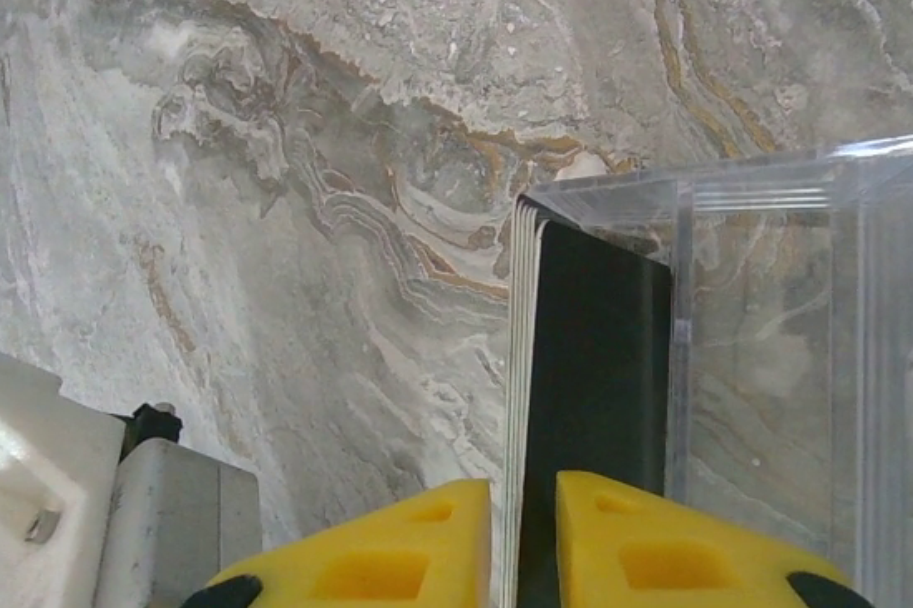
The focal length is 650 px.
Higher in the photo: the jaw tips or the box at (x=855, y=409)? the box at (x=855, y=409)
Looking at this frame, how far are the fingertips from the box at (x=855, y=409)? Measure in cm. 7.6 cm
